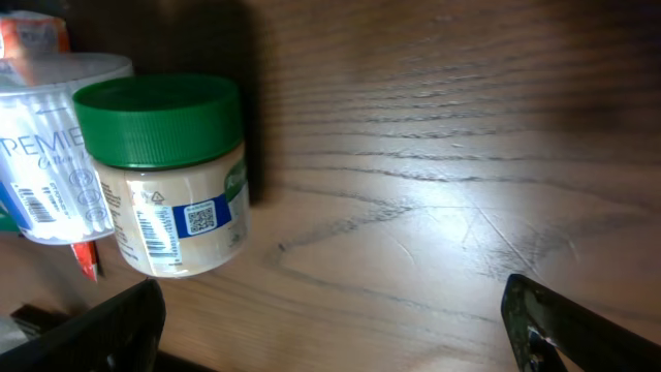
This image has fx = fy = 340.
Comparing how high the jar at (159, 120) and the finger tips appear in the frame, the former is higher.
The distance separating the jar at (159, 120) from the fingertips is 4 inches.
